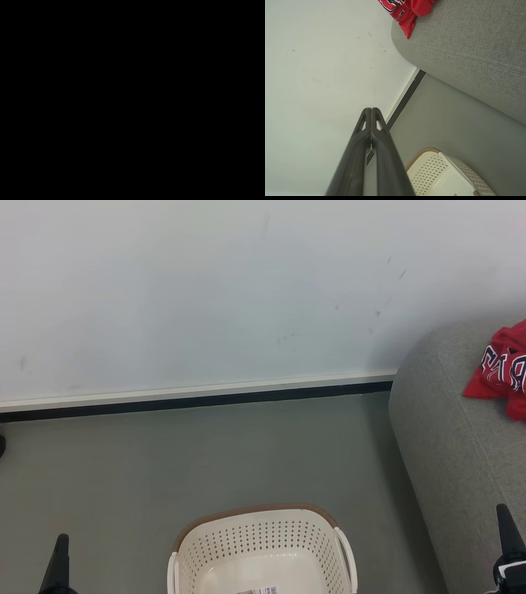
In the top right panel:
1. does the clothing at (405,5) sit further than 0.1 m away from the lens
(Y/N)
Y
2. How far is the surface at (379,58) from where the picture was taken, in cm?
about 63.2 cm
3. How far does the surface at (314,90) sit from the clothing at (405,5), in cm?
about 51.6 cm
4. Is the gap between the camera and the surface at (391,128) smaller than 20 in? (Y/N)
N
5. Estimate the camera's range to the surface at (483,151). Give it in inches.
about 17.3 in
